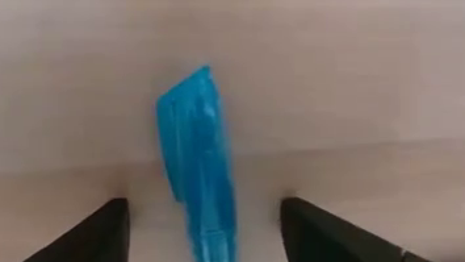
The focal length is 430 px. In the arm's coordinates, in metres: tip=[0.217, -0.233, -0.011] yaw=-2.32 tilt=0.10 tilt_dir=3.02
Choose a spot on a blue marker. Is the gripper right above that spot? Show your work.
Blue marker: at (205, 221)
Where the gripper would land: (210, 220)
Offset right in the picture ≈ -0.003 m
Offset up in the picture ≈ 0.004 m
Picture right, in the arm's axes = (cos(yaw), sin(yaw)) = (cos(-2.32), sin(-2.32)) = (-0.681, -0.732)
Picture up, in the arm's axes = (-sin(yaw), cos(yaw)) = (0.732, -0.681)
Move = offset right · picture right + offset up · picture up = -0.003 · (-0.681, -0.732) + 0.004 · (0.732, -0.681) = (0.005, -0.001) m
New position = tip + move = (0.217, -0.233) + (0.005, -0.001) = (0.222, -0.234) m
Distance to move = √(0.005² + (-0.001)²) = 0.005 m
Lined up (within 0.02 m)? 0.005 < 0.02, so yes
